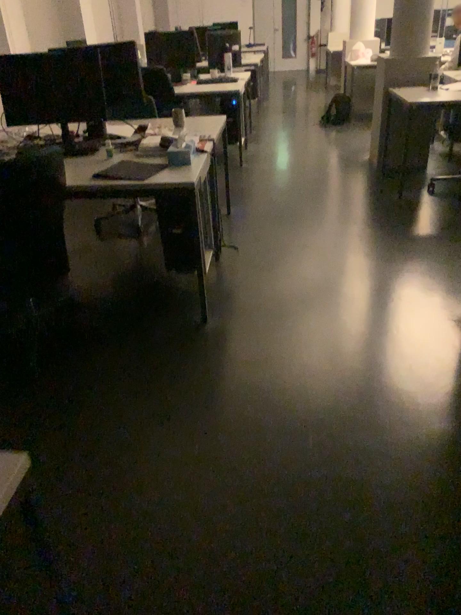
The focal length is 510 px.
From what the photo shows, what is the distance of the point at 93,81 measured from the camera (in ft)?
9.06

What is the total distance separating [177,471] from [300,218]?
100 inches

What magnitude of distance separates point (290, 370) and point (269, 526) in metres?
0.79

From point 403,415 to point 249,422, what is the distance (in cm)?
59

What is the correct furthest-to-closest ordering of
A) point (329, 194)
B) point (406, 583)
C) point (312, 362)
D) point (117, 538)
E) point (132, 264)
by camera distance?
point (329, 194) → point (132, 264) → point (312, 362) → point (117, 538) → point (406, 583)

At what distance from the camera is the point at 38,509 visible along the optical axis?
5.40 ft

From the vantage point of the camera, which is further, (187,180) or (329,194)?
(329,194)

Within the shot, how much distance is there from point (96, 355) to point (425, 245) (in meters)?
2.20

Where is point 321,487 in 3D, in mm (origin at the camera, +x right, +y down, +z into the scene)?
(302, 611, 1658)

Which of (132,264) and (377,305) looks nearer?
(377,305)

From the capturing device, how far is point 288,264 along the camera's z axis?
316 cm

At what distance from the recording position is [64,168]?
261 cm

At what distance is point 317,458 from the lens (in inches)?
69.5

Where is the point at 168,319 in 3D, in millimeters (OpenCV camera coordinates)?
(-322, 98, 2654)

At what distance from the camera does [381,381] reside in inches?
83.2

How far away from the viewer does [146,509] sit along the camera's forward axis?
1.62 metres

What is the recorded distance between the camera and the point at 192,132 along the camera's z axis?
10.5 feet

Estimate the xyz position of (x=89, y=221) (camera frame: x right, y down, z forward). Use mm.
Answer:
(-1130, -641, 4074)

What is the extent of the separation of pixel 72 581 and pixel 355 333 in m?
1.58

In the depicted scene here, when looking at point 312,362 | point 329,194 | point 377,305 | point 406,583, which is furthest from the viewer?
point 329,194

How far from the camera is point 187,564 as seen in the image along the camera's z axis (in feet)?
4.75

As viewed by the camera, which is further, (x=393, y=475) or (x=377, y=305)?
(x=377, y=305)

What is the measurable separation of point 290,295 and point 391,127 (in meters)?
2.59
